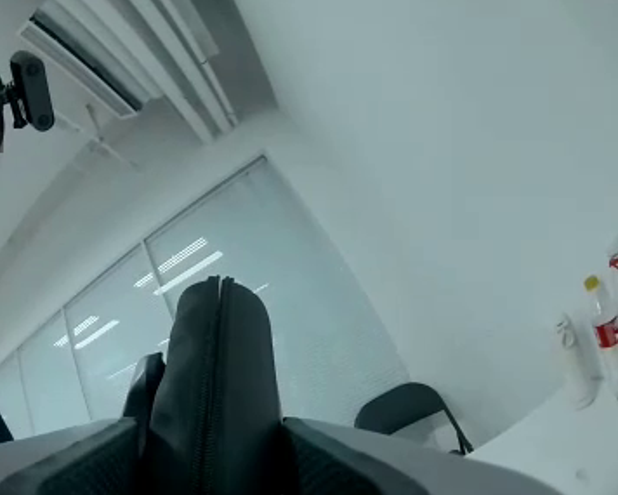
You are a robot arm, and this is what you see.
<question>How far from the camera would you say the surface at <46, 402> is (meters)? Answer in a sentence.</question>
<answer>The surface at <46, 402> appears at a camera distance of 1.37 metres.</answer>
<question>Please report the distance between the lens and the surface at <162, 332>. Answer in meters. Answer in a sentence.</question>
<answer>Along the camera's viewing axis, the surface at <162, 332> is 1.54 metres out.</answer>
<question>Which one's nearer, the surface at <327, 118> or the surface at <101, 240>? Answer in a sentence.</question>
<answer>For the surface at <327, 118> versus the surface at <101, 240>, closer to the camera is the surface at <327, 118>.</answer>
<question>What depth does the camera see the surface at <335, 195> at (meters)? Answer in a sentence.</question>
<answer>From the viewpoint of this photo, the surface at <335, 195> is 1.68 metres away.</answer>
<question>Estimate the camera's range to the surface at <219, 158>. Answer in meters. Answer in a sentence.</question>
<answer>The estimated depth of the surface at <219, 158> from the camera is 1.91 metres.</answer>
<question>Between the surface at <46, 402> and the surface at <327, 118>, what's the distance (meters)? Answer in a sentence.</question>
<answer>A straight line from the surface at <46, 402> to the surface at <327, 118> would be 3.30 metres long.</answer>
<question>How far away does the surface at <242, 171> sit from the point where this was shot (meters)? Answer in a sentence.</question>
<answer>Measured from the camera, the surface at <242, 171> is 1.86 metres away.</answer>
